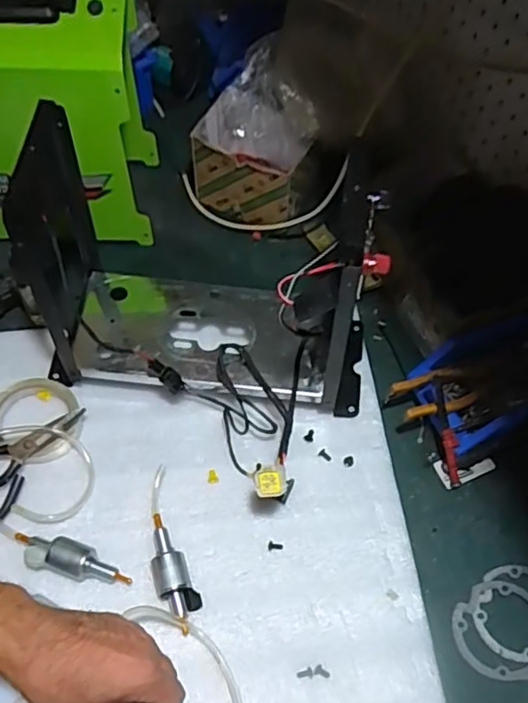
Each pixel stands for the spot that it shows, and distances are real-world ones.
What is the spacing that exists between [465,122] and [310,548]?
0.55m

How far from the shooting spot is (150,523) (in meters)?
0.62

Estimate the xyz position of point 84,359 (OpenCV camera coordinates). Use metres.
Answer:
(-0.197, 0.016, 0.687)

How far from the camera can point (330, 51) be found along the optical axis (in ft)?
2.70

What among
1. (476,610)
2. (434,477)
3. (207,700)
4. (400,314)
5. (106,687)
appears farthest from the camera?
(400,314)

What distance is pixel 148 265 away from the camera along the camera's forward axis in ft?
2.79

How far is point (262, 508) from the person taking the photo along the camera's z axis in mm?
642

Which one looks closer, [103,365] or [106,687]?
[106,687]

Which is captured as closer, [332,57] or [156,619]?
[156,619]

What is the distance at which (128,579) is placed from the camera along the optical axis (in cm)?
57.8

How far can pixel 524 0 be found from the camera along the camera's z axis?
66.4cm

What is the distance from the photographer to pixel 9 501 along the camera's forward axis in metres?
0.62

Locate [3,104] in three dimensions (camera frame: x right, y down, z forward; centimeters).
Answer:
(-26.2, -23.6, 68.2)

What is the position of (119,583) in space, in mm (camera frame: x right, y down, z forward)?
(-151, 243, 599)

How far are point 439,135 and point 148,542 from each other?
23.95 inches

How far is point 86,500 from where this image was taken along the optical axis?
24.83 inches

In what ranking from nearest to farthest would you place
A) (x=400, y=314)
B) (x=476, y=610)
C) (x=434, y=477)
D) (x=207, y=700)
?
(x=207, y=700) → (x=476, y=610) → (x=434, y=477) → (x=400, y=314)

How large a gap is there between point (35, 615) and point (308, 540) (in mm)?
315

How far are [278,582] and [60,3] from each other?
607 millimetres

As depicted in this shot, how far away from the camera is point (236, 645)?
22.01 inches

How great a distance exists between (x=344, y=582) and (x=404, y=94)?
1.996 feet

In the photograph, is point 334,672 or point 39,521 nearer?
point 334,672

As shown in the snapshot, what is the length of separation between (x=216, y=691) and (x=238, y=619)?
72 mm
